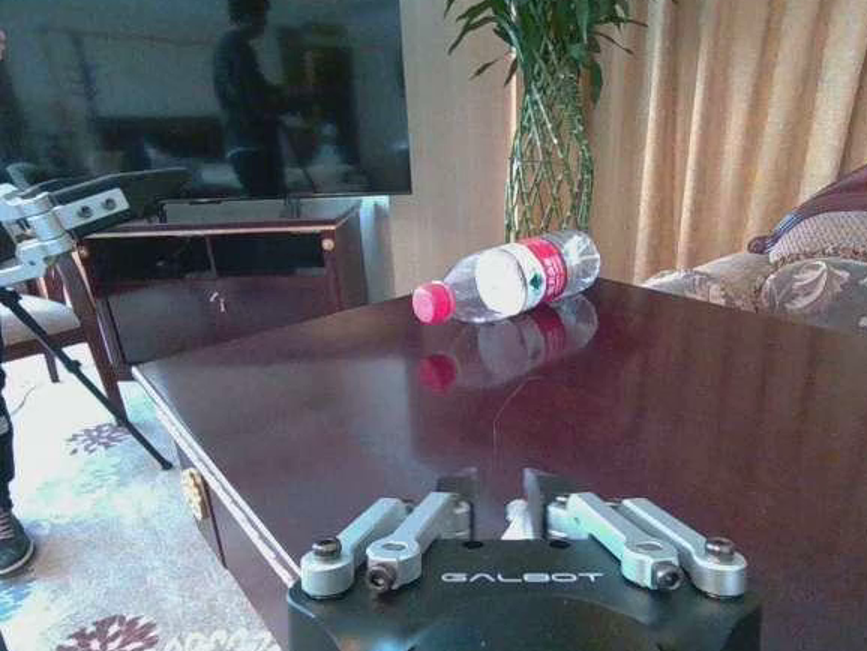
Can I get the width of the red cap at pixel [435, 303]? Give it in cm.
3.3

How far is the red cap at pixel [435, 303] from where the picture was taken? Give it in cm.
46.7

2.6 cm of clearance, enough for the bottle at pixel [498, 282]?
nope

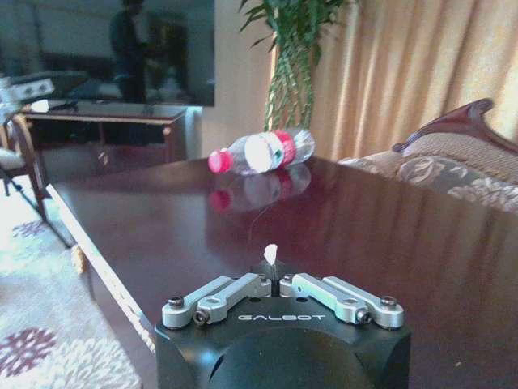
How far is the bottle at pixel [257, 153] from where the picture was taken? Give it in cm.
50.3

